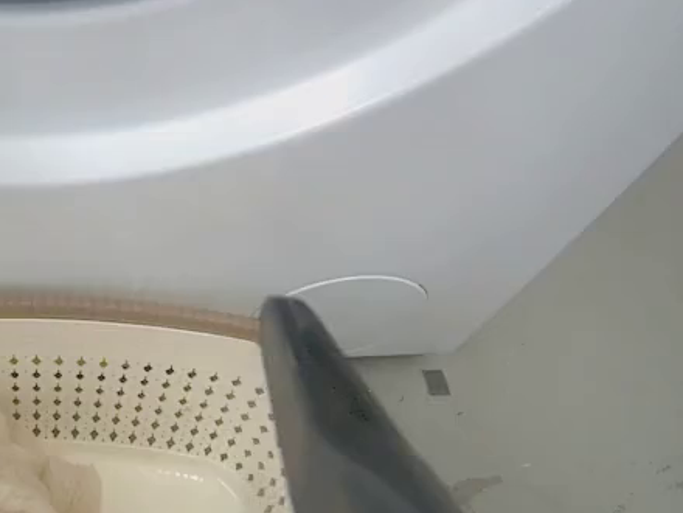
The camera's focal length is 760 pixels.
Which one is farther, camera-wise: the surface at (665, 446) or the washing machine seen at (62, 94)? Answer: The surface at (665, 446)
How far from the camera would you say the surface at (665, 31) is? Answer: Approximately 33.4 cm
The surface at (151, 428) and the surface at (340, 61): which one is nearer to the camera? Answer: The surface at (340, 61)
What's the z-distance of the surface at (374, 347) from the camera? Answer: Approximately 54.1 cm
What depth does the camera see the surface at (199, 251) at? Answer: Approximately 38.5 cm
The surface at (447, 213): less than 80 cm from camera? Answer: Yep
